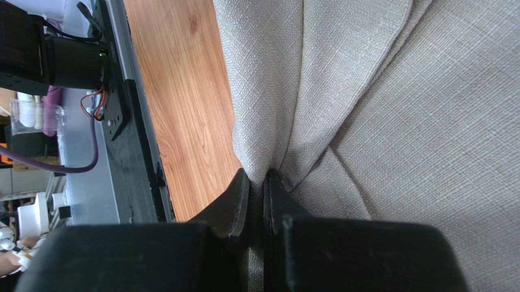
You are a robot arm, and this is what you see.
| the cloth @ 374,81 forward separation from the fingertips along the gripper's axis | 0.011 m. |
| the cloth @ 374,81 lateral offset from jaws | Right 0.051 m. |
